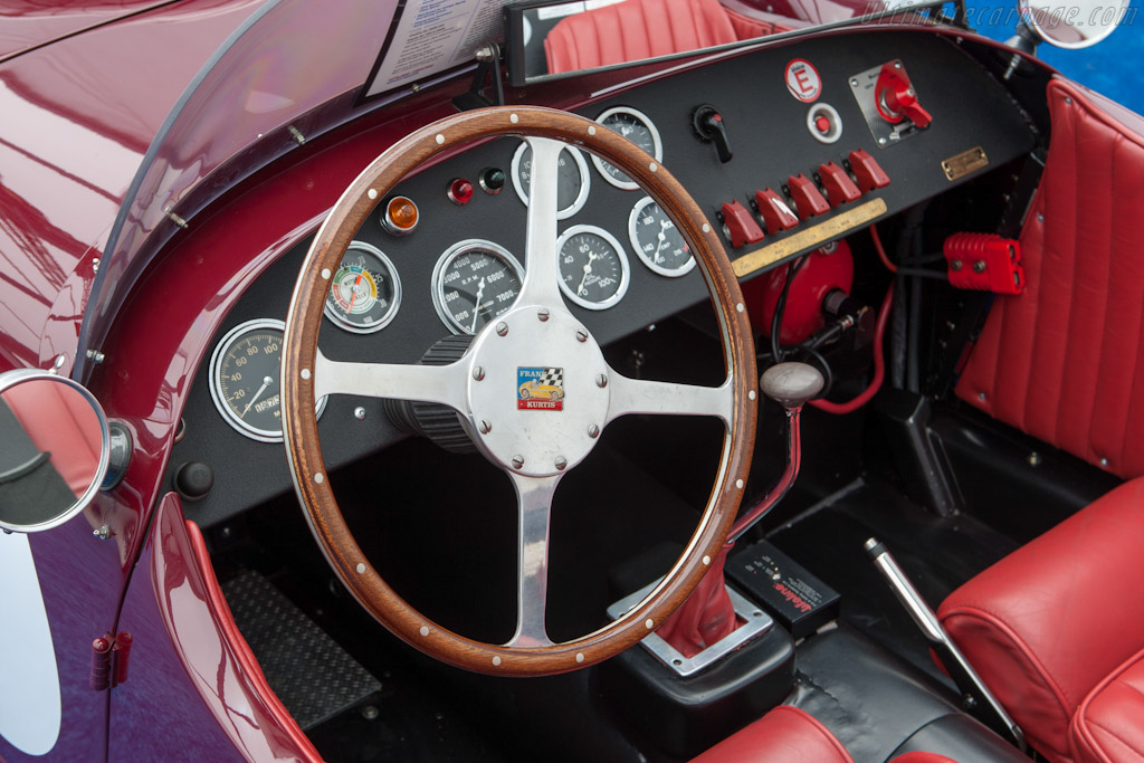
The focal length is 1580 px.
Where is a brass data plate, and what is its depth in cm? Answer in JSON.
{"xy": [809, 237], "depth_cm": 142.4}
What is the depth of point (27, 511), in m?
1.027
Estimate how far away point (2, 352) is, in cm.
117.9
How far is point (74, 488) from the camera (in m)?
1.042
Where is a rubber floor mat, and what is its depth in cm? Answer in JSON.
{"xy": [296, 652], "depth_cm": 152.6}
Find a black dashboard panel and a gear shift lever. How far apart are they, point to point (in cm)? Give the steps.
Black dashboard panel: pixel (610, 208), depth ≈ 132.6 cm
Gear shift lever: pixel (713, 587), depth ≈ 126.8 cm
Offset across the image ≈ 32.1 cm
Depth offset = 132.6 - 126.8 = 5.8 cm
Straight-line distance = √(offset across the image² + depth offset²) = √(32.1² + 5.8²) = 32.6 cm
